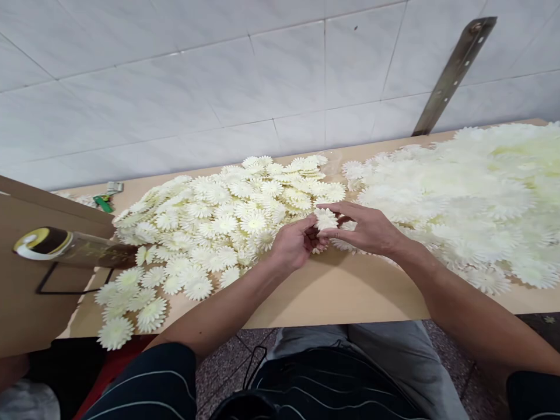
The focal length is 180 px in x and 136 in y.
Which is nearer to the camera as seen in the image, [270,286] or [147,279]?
[270,286]

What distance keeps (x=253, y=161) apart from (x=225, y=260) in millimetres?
407

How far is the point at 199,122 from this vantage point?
1.743ft

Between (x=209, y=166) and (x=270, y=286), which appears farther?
(x=209, y=166)

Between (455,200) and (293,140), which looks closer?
(455,200)

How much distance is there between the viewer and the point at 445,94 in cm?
46.0

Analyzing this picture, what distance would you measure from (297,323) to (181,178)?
2.072 feet

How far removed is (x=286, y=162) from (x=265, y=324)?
547 mm

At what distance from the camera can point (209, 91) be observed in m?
0.458

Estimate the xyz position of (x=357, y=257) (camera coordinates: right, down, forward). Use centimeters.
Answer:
(15.7, 12.8, 35.9)

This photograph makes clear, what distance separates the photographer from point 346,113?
517mm

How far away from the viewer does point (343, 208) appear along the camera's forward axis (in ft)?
0.938

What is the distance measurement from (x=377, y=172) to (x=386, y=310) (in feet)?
1.236

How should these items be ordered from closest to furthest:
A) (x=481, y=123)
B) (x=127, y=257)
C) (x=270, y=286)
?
(x=270, y=286)
(x=127, y=257)
(x=481, y=123)

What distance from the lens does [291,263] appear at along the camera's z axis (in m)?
0.298

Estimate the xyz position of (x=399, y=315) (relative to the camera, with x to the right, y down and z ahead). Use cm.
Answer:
(20.0, 23.2, 29.1)

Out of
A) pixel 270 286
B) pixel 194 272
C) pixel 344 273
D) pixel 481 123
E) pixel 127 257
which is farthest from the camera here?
pixel 481 123

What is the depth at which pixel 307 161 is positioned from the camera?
561mm

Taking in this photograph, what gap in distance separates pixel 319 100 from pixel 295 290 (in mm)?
611

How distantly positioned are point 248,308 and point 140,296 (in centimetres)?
27.5

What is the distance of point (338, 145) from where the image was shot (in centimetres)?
62.2

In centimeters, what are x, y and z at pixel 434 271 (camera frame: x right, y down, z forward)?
(21.5, 11.3, 24.1)

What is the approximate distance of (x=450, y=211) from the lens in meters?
0.318
